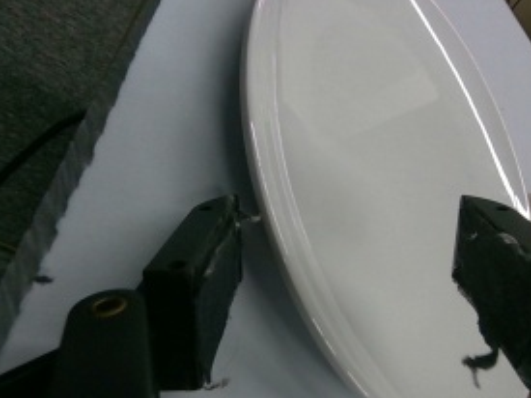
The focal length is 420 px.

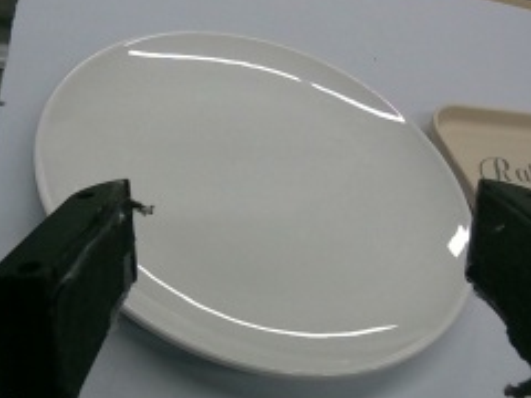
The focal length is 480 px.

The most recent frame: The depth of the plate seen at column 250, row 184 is 0.226 m.
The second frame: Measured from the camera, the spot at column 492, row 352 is 0.209 m away.
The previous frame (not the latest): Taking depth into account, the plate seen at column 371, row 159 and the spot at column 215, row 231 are 0.114 m apart.
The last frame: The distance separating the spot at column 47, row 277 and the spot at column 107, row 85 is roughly 0.195 m.
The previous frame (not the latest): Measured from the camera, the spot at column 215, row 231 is 0.075 m away.
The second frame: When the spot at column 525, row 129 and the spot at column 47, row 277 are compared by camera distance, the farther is the spot at column 525, row 129.
